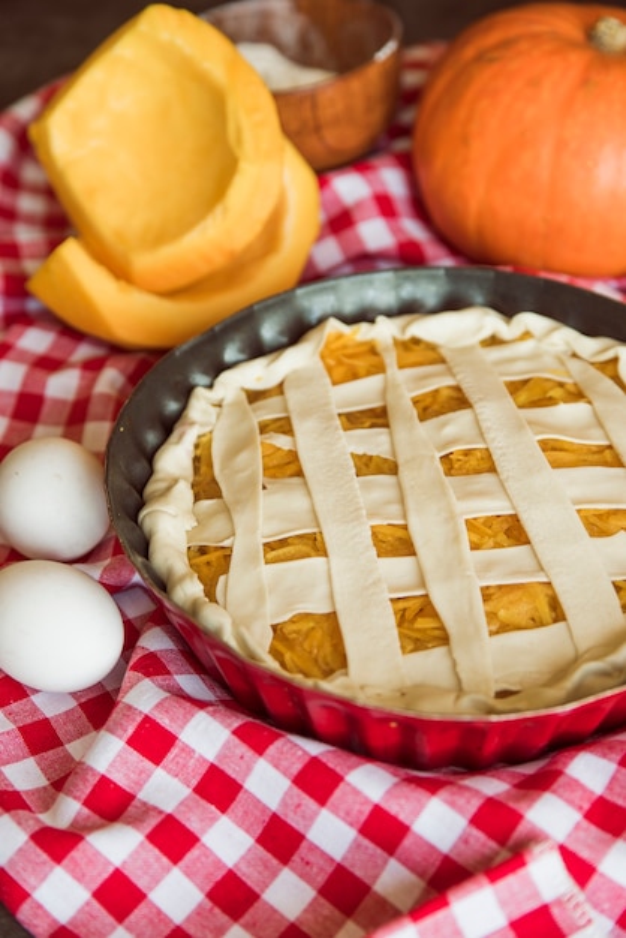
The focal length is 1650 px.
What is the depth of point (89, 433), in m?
0.827
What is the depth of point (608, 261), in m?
0.878
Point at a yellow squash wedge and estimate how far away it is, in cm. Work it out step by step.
Pixel: (195, 303)
Edge pixels: (60, 318), (318, 228)
Apparent size = sqrt((318 - 60)^2 + (318 - 228)^2) = 273 px
True size: about 14.2 cm
Depth = focal length * true size / apparent size = 1650 * 14.2 / 273 = 85.8 cm
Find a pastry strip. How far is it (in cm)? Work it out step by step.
Pixel: (439, 535)
Edge pixels: (382, 340), (487, 694)
Apparent size = sqrt((487 - 382)^2 + (694 - 340)^2) = 369 px
True size: about 15.7 cm
Depth = focal length * true size / apparent size = 1650 * 15.7 / 369 = 70.2 cm
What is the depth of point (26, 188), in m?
0.991
